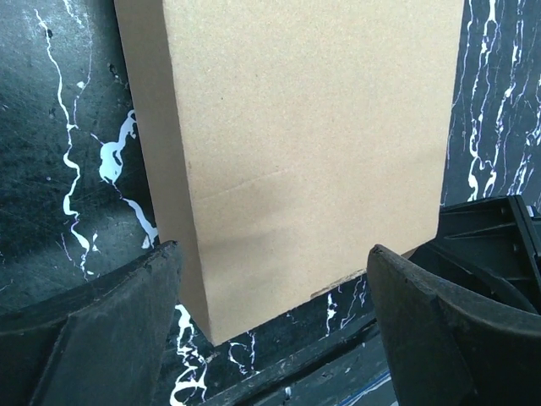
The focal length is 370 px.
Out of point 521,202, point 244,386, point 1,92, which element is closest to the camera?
point 1,92

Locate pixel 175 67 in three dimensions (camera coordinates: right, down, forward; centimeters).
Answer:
(-3.4, -4.8, 13.0)

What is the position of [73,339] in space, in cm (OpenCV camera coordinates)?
(-3.9, 2.7, 7.2)

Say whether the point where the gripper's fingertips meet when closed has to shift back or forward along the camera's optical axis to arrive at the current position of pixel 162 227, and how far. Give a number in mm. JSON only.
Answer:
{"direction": "forward", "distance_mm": 39}

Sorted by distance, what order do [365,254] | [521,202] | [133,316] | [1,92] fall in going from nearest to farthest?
[133,316], [1,92], [365,254], [521,202]

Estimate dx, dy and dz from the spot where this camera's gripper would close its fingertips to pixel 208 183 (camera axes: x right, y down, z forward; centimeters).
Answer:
(-2.7, -2.7, 0.1)

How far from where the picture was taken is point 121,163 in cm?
18.9

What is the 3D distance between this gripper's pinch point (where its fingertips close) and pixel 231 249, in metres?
0.026

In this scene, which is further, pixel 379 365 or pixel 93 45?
pixel 379 365

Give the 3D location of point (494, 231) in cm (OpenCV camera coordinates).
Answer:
(16.6, 2.1, 26.4)

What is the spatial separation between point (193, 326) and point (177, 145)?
0.473ft

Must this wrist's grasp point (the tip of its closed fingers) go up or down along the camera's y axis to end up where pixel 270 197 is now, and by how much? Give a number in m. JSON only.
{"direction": "up", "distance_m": 0.022}

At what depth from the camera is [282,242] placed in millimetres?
182

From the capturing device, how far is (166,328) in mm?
132

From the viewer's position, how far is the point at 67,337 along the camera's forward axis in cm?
7.0

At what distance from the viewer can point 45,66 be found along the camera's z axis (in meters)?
0.160

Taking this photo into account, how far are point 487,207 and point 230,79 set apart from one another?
23.0 centimetres

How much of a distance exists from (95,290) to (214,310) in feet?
0.279

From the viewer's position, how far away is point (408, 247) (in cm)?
24.8

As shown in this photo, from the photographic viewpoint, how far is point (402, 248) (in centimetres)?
24.4

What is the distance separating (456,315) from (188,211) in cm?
10.9

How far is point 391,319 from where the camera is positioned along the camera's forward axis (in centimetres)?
11.8

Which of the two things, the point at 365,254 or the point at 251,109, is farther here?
the point at 365,254

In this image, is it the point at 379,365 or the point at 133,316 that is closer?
the point at 133,316

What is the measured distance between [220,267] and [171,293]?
0.032 meters

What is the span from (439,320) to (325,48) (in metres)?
0.126

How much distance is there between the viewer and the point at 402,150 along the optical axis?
0.703ft
